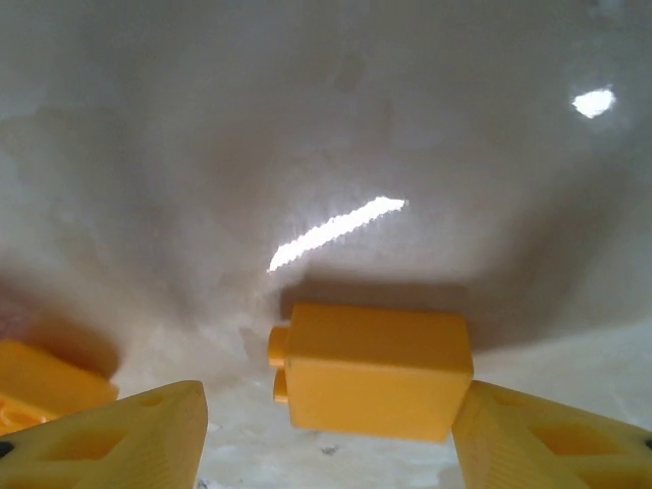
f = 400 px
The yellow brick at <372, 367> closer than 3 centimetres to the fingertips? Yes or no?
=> yes
